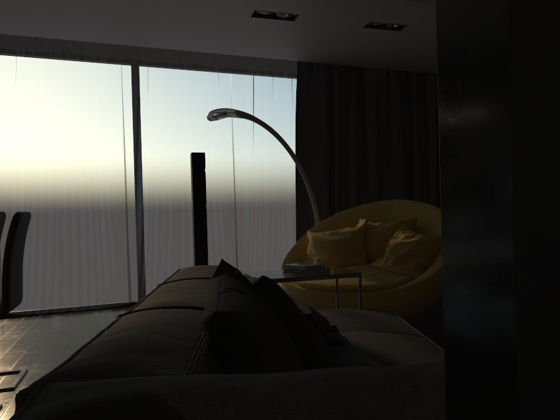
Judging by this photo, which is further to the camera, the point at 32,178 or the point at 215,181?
the point at 215,181

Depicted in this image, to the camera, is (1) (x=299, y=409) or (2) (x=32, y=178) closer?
(1) (x=299, y=409)

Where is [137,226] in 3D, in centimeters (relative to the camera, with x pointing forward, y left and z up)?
(621, 143, -17)

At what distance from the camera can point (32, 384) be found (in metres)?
1.04

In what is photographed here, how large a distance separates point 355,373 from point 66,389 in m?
0.40

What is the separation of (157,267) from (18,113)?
1.92 meters

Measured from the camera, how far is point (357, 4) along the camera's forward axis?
4454 mm

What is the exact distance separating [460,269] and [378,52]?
5.71m

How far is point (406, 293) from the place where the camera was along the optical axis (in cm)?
412

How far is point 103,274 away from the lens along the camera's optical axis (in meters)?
6.12

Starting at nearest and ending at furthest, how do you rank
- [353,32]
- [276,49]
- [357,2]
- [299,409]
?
1. [299,409]
2. [357,2]
3. [353,32]
4. [276,49]

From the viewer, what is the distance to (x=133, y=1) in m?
4.53

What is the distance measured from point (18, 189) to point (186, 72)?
1.96m

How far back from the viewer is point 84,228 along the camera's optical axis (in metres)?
6.05

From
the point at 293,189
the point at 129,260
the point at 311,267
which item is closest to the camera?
the point at 311,267

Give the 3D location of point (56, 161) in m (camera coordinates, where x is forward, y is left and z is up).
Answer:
(5.99, 2.11, 0.46)

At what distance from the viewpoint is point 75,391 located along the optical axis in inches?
32.9

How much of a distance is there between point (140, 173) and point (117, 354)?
5226 mm

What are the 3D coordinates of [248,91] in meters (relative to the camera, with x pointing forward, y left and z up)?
(6.52, 0.33, 1.30)

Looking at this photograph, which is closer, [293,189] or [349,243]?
[349,243]

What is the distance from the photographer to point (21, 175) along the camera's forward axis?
19.2 feet

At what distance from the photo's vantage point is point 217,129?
6.48 metres

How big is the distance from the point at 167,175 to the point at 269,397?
561 centimetres
